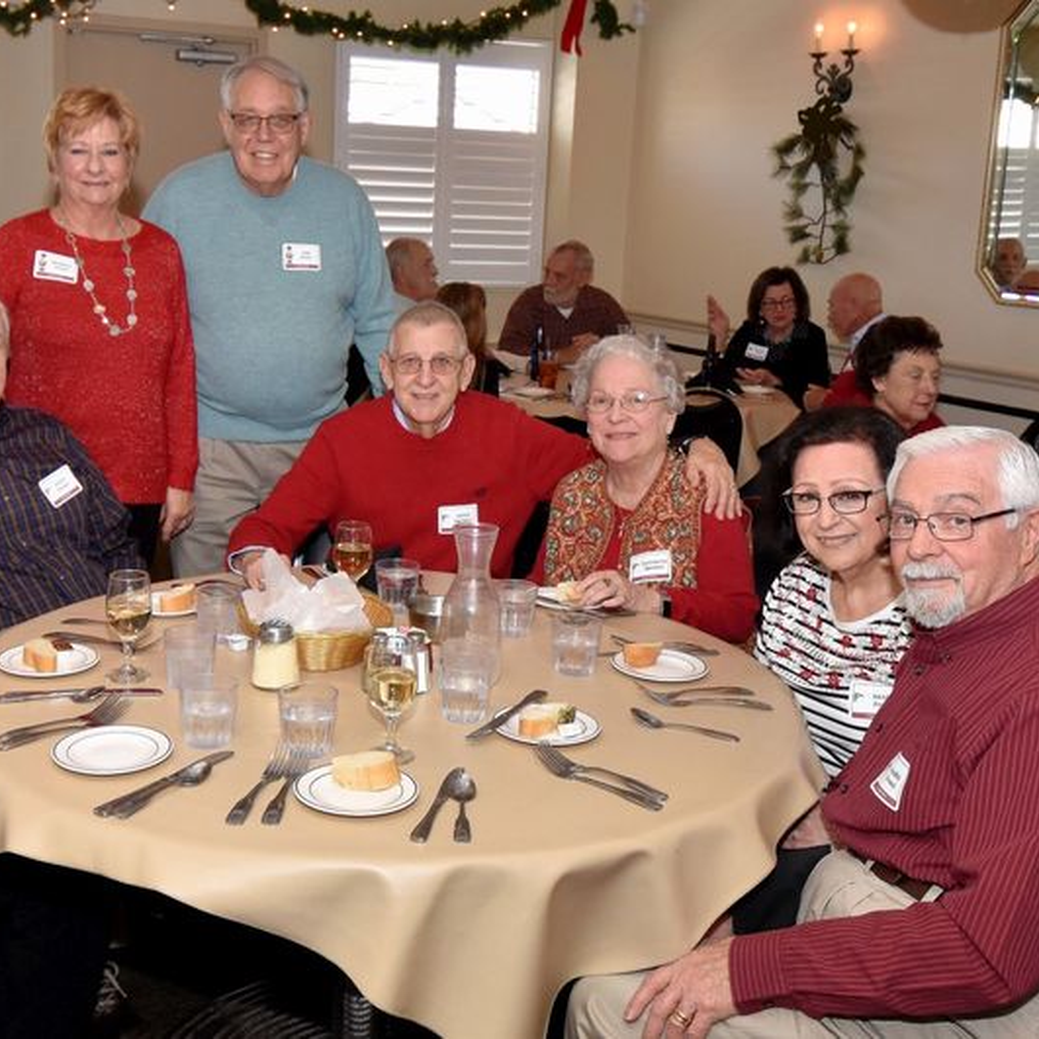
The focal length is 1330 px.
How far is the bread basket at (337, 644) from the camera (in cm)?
238.1
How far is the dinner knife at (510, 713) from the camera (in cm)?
216.6
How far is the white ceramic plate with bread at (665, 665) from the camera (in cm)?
244.9
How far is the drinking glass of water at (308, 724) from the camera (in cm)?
198.9
